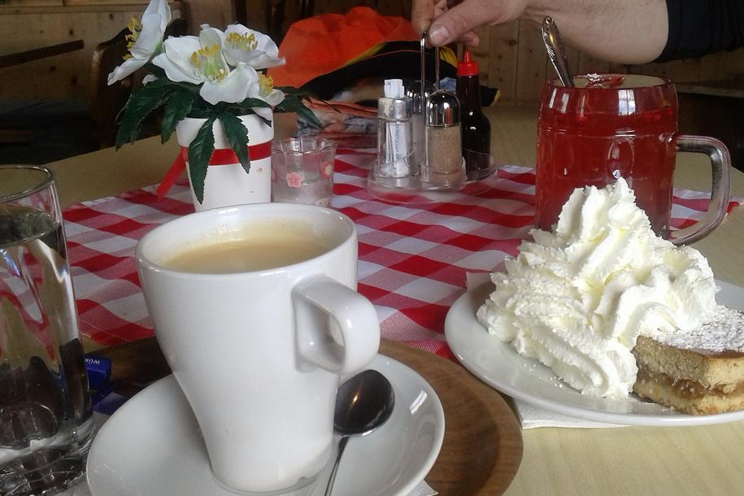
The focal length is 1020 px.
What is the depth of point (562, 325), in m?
0.526
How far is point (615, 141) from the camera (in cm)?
66.8
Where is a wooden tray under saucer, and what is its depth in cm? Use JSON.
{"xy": [460, 398], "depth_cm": 48.0}
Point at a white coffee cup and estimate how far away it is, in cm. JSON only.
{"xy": [261, 341], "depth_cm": 39.8}
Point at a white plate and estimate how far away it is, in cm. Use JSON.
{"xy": [567, 398], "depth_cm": 48.3}
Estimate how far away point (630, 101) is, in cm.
65.7
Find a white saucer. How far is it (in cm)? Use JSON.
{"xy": [184, 467], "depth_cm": 43.6}
